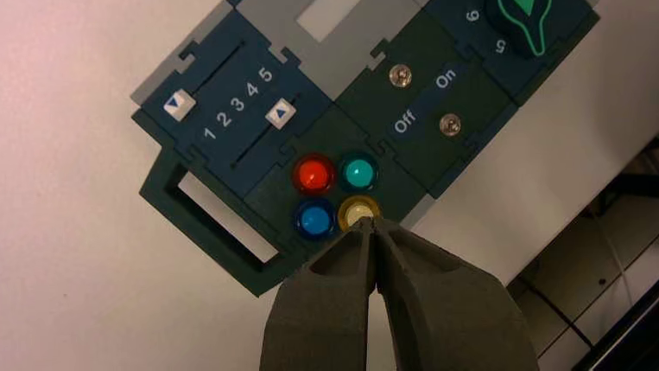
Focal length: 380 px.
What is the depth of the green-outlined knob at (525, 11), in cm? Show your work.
Actual size ≈ 4.4 cm
Endpoints: (487, 7), (548, 14)
Apparent size = √((548 - 487)² + (14 - 7)²) = 61 px
Distance = focal length × actual size / apparent size = 380 × 4.4 / 61 = 27.4 cm
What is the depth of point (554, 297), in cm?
50.7
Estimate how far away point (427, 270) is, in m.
0.091
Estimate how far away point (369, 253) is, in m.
0.103
